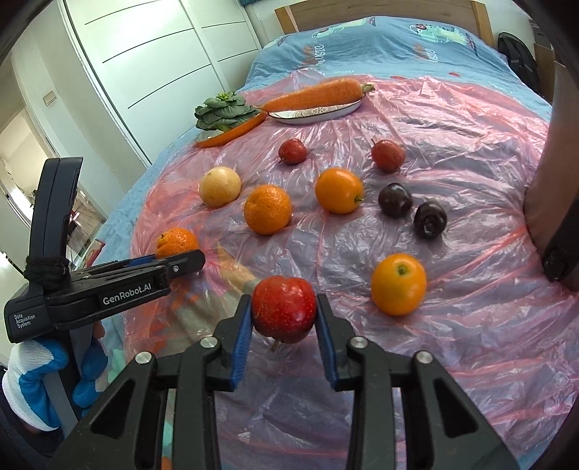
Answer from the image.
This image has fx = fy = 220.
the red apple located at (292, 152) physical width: 0.033 m
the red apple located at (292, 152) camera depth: 0.247 m
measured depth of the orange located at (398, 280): 0.111 m
